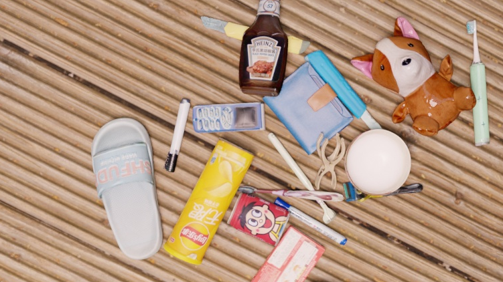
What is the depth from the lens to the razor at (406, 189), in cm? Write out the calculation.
Edge pixels: (344, 189), (422, 189)
Real size parallel to the image plane ~ 13.9 cm
Apparent size = 422 - 344 = 78 px
Focal length ~ 610 px
Distance = focal length * real size / apparent size = 610 * 13.9 / 78 = 108.7 cm
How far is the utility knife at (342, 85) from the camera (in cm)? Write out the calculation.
Edge pixels: (311, 52), (377, 128)
Real size parallel to the image plane ~ 17.8 cm
Apparent size = sqrt((377 - 311)**2 + (128 - 52)**2) = 101 px
Distance = focal length * real size / apparent size = 610 * 17.8 / 101 = 107.5 cm
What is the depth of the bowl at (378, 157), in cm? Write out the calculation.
Edge pixels: (379, 128), (379, 195)
Real size parallel to the image plane ~ 11.5 cm
Apparent size = 195 - 128 = 67 px
Distance = focal length * real size / apparent size = 610 * 11.5 / 67 = 104.7 cm
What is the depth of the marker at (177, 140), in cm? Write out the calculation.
Edge pixels: (187, 98), (168, 171)
Real size parallel to the image plane ~ 13.2 cm
Apparent size = sqrt((187 - 168)**2 + (171 - 98)**2) = 75 px
Distance = focal length * real size / apparent size = 610 * 13.2 / 75 = 107.4 cm
